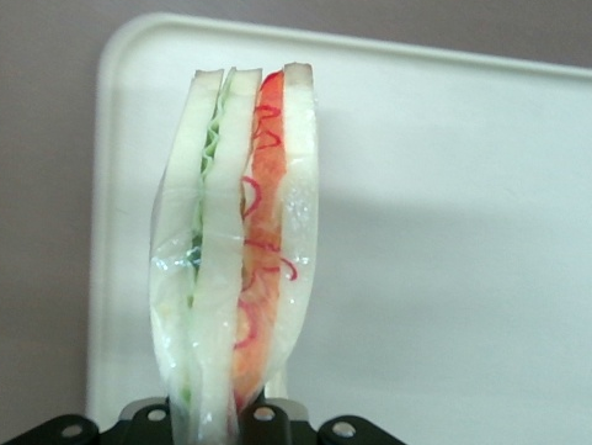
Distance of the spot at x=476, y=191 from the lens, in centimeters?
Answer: Approx. 27.6 cm
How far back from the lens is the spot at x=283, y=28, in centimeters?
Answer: Approx. 24.8 cm
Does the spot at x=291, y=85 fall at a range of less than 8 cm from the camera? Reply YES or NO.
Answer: NO
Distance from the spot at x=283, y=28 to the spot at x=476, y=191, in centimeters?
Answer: Approx. 13.9 cm
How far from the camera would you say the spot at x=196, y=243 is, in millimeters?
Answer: Approx. 122 mm
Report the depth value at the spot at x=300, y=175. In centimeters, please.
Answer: Approx. 13.1 cm
